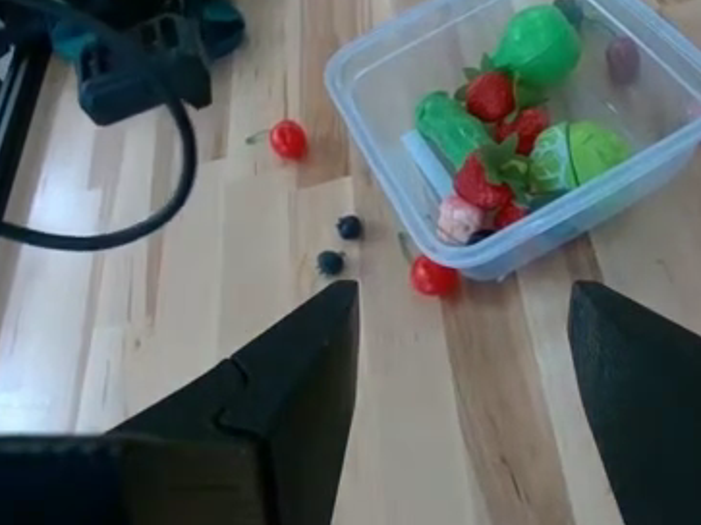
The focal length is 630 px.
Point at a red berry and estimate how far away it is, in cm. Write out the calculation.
Position in the image: (443, 284)
Edges: (409, 269), (455, 289)
Size in the image = sqrt((455 - 409)^2 + (289 - 269)^2) = 50 px
Physical size: about 2.7 cm
Distance = focal length * physical size / size in the image = 630 * 2.7 / 50 = 34.0 cm
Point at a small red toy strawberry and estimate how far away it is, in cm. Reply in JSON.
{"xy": [524, 124], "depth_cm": 35.9}
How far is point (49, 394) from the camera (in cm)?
37.3
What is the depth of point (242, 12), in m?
0.520
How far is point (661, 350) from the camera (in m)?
0.078
